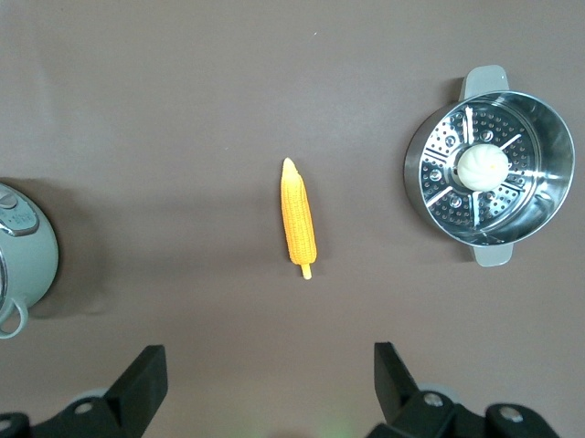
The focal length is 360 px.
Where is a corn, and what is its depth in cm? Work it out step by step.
Location: (297, 219)
Edge pixels: (286, 158), (308, 278)
Apparent span = √((308 − 286)² + (278 − 158)²) = 122 px
Physical span ≈ 21.3 cm
Distance from the camera = focal length × physical span / apparent span = 360 × 21.3 / 122 = 62.9 cm
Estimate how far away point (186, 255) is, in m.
0.64
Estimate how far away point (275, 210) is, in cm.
62.2
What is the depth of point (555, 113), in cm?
51.6
